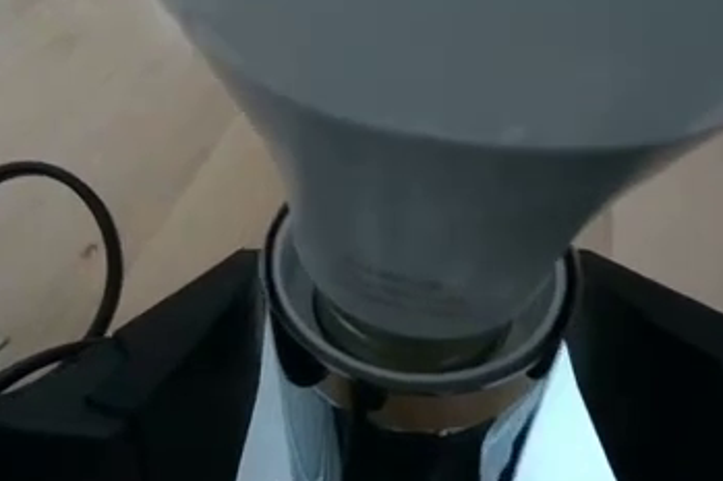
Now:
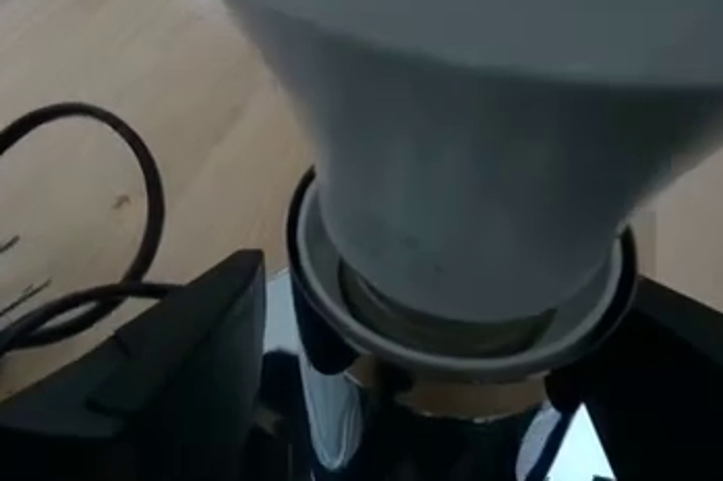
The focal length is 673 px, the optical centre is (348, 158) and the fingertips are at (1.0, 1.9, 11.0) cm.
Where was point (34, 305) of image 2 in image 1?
out of view
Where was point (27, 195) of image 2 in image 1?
out of view
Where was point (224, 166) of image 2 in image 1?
[193, 210]
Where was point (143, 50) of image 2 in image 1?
[108, 98]
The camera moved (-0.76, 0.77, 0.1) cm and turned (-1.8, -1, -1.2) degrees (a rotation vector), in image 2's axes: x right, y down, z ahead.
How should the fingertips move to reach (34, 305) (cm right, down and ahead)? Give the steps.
In image 1: out of view, so can't triangulate
Depth by eye ≈ 17.3 cm
Right of the camera = (x - centre x) · depth / focal length = (34 - 348) · 17.3 / 673 = -8.1 cm
Down from the camera = (y - centre y) · depth / focal length = (305 - 158) · 17.3 / 673 = 3.8 cm
Offset = (right, down, depth) - fingertips = (-8.1, 3.8, 17.3) - (1.0, 1.9, 11.0) = (-9.1, 1.9, 6.3) cm
If I closed now, would that point be between the fingertips? no
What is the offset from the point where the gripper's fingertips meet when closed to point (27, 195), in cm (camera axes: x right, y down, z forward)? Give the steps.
In image 1: out of view, so can't triangulate
Depth by eye ≈ 20.3 cm
Right of the camera = (x - centre x) · depth / focal length = (27 - 348) · 20.3 / 673 = -9.7 cm
Down from the camera = (y - centre y) · depth / focal length = (195 - 158) · 20.3 / 673 = 1.1 cm
Offset = (right, down, depth) - fingertips = (-9.7, 1.1, 20.3) - (1.0, 1.9, 11.0) = (-10.7, -0.8, 9.3) cm
If I closed now, would that point be between the fingertips? no
